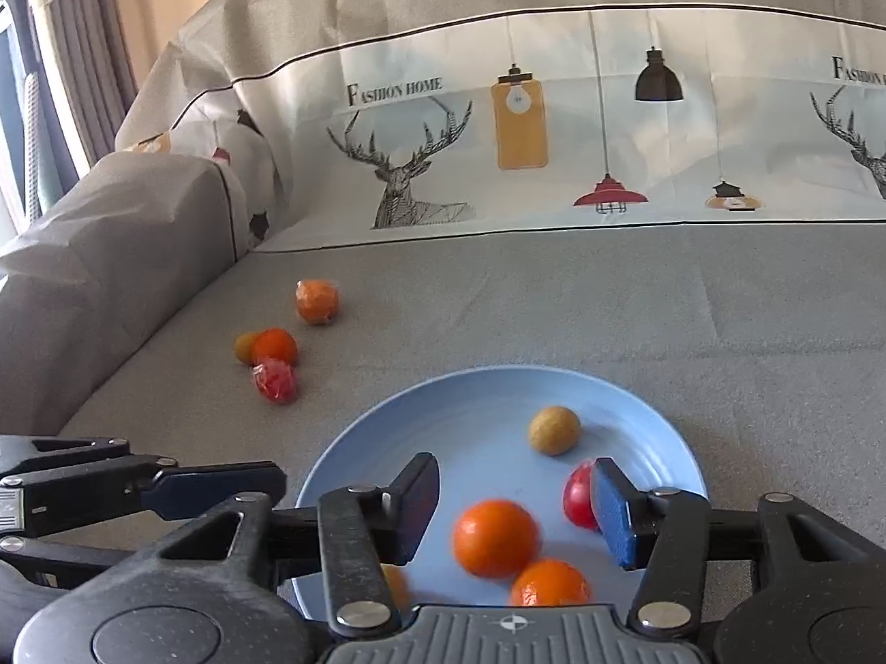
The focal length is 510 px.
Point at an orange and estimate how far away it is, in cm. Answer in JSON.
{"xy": [495, 537], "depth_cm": 21.1}
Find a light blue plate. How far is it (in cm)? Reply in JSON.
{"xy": [469, 417], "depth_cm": 30.0}
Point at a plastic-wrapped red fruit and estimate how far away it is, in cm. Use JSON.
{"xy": [275, 380], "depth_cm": 33.6}
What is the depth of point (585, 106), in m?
0.551
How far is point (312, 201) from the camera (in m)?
0.637
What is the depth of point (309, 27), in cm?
54.1
